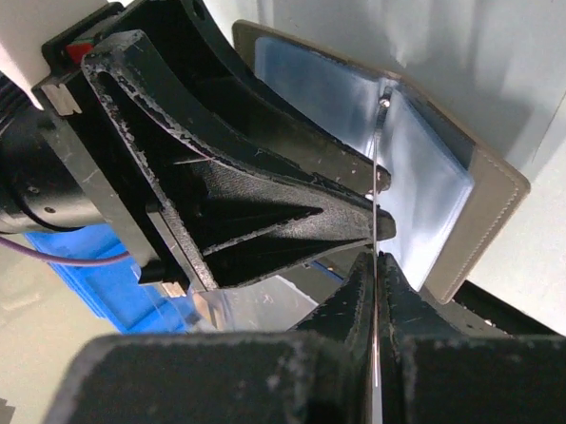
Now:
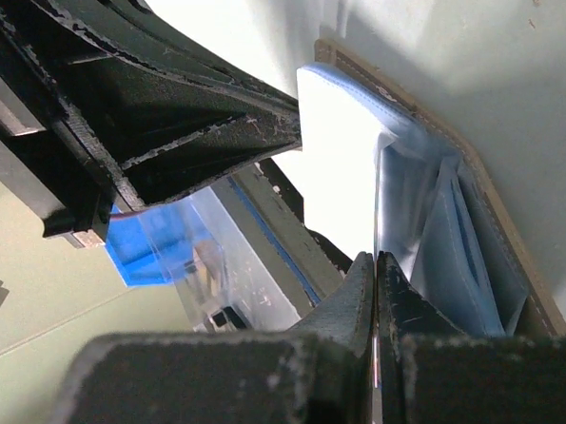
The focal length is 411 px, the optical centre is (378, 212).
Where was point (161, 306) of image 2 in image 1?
hidden
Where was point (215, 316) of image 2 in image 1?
hidden
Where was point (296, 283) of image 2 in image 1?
hidden
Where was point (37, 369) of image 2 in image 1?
out of view
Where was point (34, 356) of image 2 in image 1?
out of view
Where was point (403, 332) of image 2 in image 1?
on the gripper
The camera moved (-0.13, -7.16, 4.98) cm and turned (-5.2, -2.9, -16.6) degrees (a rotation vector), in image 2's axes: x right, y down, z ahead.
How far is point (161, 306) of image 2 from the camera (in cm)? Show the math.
In image 1: hidden, so can't triangulate
Depth by eye ≈ 151.0 cm
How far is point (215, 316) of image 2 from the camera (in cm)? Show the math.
In image 1: hidden, so can't triangulate
Depth by eye ≈ 67.7 cm
